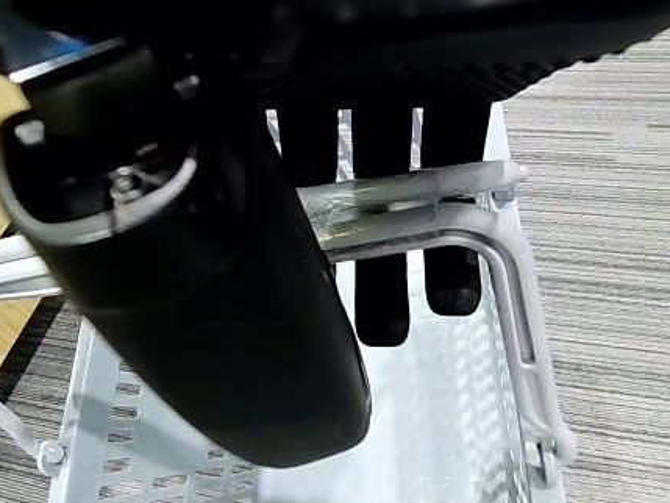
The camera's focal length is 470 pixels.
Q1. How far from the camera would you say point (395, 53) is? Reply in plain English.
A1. Point (395, 53) has a depth from the camera of 5.4 centimetres.

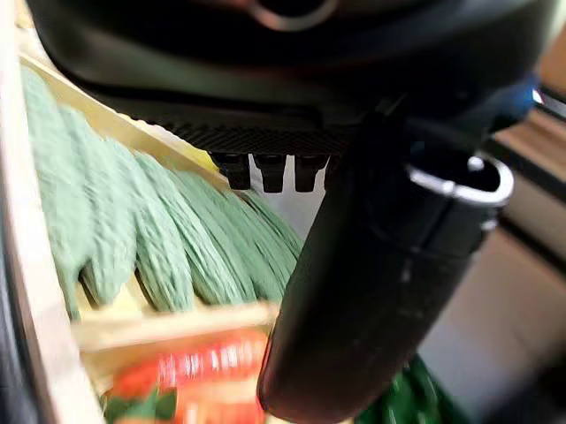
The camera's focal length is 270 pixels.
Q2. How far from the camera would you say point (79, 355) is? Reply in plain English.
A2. Point (79, 355) has a depth from the camera of 12.6 centimetres.

